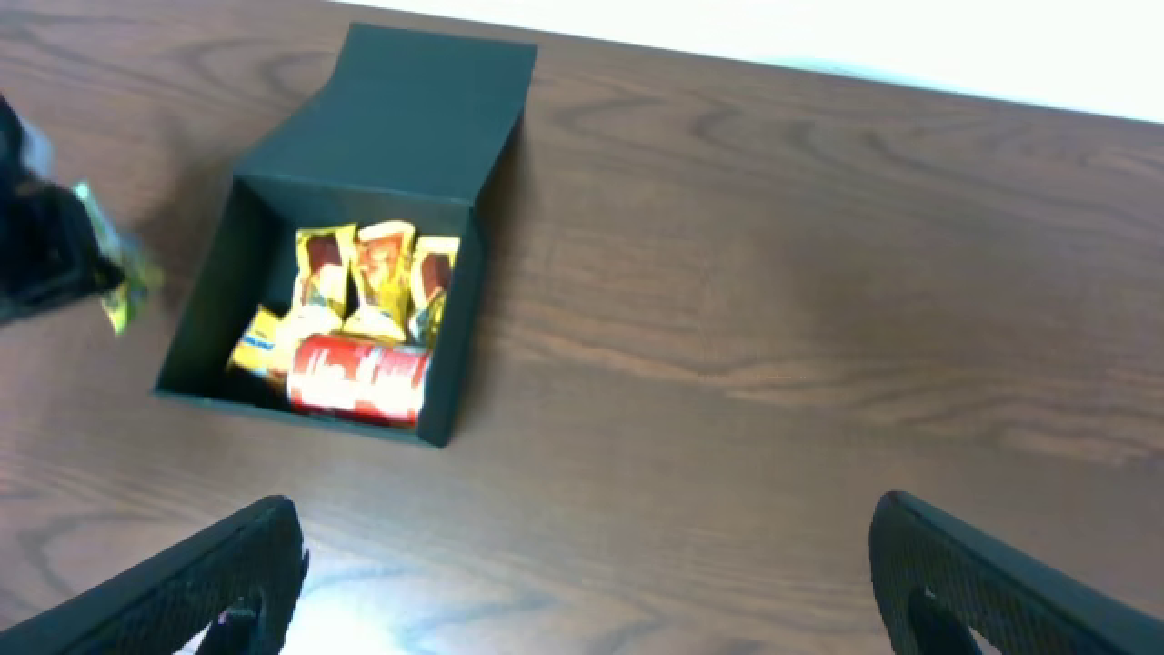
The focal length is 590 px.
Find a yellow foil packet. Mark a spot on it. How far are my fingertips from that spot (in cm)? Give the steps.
Where the fingertips would meet: at (575, 541), depth ≈ 9.5 cm
Yellow foil packet: at (324, 246), depth ≈ 49.4 cm
Ahead = object depth - fingertip depth = 49.4 - 9.5 = 39.9 cm
Right of the fingertips ≈ -21.1 cm
Down from the fingertips ≈ -10.0 cm
Distance = sqrt(ahead^2 + right^2 + down^2) = sqrt(39.9^2 + (-21.1)^2 + (-10.0)^2) = 46.2 cm
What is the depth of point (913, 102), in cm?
58.4
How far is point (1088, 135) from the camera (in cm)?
57.2
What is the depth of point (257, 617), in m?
0.083
